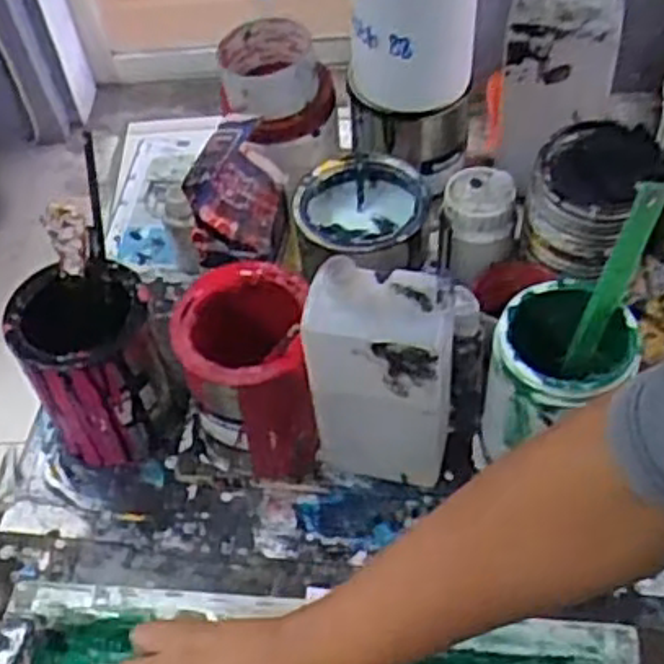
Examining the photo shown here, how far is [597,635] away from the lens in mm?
634

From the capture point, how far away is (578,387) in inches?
24.52

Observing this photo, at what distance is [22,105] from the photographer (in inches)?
84.33

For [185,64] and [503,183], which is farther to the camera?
[185,64]

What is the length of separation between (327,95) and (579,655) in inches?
19.33

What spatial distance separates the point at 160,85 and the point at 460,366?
201.8 cm

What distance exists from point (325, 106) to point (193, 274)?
222mm

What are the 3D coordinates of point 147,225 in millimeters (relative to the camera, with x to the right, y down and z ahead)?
(-192, -110, 970)

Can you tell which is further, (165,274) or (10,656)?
(165,274)

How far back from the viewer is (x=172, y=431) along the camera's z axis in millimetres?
798

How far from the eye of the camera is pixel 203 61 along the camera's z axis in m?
2.555

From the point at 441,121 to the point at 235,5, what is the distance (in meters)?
1.891

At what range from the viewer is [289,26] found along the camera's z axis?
0.832 meters

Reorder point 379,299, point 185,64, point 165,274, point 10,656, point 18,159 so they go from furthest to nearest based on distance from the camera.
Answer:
point 185,64 → point 18,159 → point 165,274 → point 10,656 → point 379,299

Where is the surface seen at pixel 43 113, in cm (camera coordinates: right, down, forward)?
(-68.6, -51.9, 222.4)

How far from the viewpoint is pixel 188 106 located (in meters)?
2.558

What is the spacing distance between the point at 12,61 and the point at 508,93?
154.2 centimetres

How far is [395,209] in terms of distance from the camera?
0.772 m

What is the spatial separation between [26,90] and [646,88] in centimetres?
155.0

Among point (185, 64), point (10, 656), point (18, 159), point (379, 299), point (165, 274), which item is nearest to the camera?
point (379, 299)

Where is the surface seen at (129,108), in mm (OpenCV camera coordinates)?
(-535, -591, 2476)

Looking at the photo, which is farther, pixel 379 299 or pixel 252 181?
pixel 252 181

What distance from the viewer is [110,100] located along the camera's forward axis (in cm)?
249.0
